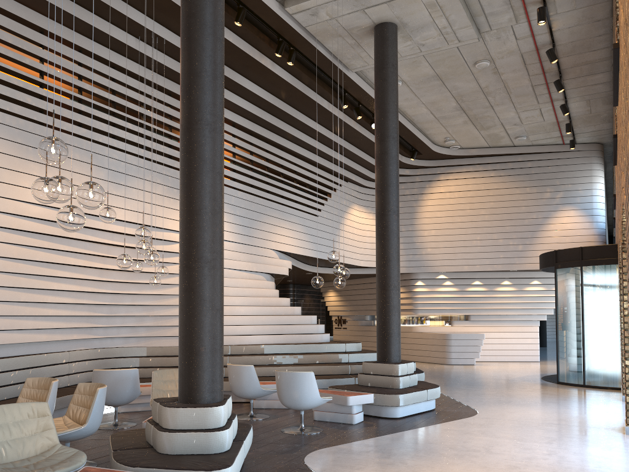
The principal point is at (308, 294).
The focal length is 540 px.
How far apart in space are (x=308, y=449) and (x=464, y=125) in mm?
10375

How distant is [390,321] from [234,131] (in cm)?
522

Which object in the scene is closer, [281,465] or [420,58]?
[281,465]

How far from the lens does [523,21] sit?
872 centimetres

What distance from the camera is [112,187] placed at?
26.4 feet

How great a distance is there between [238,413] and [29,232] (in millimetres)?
3768

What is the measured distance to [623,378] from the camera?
29.3ft

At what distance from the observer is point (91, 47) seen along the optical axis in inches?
306

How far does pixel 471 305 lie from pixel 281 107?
29.2 feet

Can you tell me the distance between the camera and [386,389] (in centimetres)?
790

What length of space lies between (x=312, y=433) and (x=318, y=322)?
47.5 feet

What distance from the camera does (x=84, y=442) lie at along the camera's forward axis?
6.15 meters

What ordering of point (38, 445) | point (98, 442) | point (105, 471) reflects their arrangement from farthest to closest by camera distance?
point (98, 442)
point (38, 445)
point (105, 471)

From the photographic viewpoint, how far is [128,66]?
835 centimetres

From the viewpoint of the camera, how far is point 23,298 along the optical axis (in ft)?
23.1

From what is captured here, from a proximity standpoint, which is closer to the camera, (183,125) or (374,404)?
(183,125)

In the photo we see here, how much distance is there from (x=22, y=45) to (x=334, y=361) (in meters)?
6.77

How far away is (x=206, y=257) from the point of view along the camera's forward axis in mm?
4463

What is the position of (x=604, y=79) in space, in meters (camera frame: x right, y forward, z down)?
(5.94, 10.86, -4.31)

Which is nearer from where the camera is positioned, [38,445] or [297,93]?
[38,445]

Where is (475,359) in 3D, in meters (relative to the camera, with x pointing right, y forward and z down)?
(4.82, 15.64, 1.88)

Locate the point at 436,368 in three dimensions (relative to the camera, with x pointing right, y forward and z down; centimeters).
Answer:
(347, 1464, 199)

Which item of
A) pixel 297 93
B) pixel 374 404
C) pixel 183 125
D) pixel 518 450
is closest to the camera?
pixel 183 125
